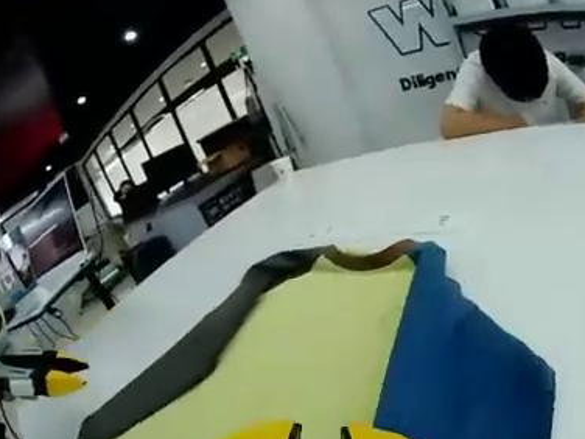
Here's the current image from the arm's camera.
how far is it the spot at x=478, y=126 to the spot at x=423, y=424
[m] Estimated: 0.930 m.
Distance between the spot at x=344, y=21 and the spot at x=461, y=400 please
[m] They're about 2.907 m apart.
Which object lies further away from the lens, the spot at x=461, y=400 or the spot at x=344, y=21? It would be the spot at x=344, y=21.
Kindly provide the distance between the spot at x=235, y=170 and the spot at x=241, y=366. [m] roughly 2.378 m
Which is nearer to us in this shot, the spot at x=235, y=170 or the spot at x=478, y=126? The spot at x=478, y=126 is nearer.
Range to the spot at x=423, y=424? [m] 0.157 m.
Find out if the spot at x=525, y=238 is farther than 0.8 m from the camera nope
